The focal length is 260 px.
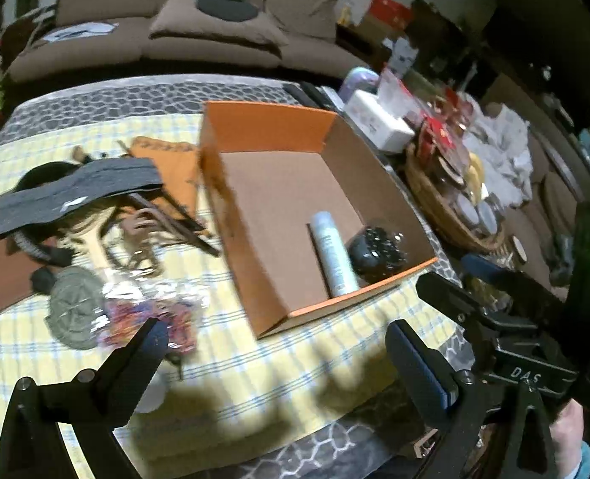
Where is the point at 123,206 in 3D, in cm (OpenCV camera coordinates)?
(-19.6, -3.9, 25.1)

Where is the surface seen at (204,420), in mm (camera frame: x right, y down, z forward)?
(-82, 171, 191)

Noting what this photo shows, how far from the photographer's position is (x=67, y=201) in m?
0.202

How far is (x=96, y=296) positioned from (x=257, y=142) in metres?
0.328

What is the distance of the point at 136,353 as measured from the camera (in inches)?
2.88

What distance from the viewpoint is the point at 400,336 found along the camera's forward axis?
0.095 meters

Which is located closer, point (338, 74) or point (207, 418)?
point (207, 418)

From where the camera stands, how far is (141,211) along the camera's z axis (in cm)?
23.0

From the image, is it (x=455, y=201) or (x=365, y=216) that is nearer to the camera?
(x=365, y=216)

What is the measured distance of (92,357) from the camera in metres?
0.177

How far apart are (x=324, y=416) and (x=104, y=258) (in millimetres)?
291

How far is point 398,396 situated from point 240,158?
42.0 centimetres

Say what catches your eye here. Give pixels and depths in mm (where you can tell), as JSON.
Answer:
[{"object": "wicker basket", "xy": [438, 206], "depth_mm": 467}, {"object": "grey band", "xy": [75, 193]}, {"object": "orange cardboard box", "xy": [266, 128], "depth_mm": 388}, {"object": "white spray can", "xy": [330, 259], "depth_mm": 323}, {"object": "orange pouch", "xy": [169, 164], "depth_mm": 300}]

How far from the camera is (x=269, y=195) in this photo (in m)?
0.378

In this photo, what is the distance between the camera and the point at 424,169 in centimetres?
56.2

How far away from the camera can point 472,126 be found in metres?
1.123

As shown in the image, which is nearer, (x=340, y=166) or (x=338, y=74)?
(x=340, y=166)

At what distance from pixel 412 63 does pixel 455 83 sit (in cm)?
111.1
